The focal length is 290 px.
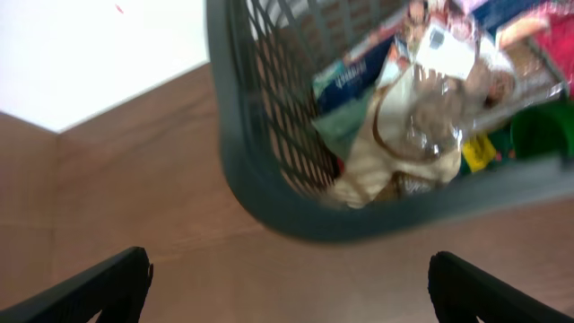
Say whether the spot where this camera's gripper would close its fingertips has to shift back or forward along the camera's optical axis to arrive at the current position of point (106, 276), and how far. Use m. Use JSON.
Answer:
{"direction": "back", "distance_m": 0.021}

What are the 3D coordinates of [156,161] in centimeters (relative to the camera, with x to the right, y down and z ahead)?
(-25.4, -0.1, 55.6)

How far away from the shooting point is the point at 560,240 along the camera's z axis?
33.3cm

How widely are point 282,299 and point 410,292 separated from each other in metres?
0.170

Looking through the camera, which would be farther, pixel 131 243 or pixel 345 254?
pixel 131 243

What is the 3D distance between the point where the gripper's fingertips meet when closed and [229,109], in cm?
11.4

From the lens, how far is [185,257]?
47.7 cm

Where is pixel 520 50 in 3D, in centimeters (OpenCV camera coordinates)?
(22.7, -10.9, 28.3)

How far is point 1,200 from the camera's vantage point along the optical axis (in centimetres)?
52.7

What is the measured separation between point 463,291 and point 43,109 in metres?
0.776

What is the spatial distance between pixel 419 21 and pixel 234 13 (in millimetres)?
175

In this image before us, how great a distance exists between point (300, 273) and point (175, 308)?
21.2cm

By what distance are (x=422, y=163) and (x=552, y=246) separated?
0.210 m

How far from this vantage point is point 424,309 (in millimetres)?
354

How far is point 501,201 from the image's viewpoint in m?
0.132

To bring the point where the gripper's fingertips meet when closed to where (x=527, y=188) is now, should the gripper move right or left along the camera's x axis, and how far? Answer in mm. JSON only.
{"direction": "right", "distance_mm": 109}

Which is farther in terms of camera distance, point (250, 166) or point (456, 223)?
point (456, 223)

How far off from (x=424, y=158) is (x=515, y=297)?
0.751ft

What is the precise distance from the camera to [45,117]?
61.9 cm

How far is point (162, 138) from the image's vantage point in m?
0.568

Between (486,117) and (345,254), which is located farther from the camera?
(345,254)

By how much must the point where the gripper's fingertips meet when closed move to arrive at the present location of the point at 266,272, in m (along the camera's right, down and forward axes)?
(-0.032, 0.129, 0.333)

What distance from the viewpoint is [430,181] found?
27.7 centimetres

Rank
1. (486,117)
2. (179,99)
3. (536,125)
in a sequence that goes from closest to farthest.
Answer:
(536,125)
(486,117)
(179,99)

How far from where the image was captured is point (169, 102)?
591mm

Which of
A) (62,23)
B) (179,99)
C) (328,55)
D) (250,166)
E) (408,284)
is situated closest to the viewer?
(250,166)

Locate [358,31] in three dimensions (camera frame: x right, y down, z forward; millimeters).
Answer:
(92, -172, 384)
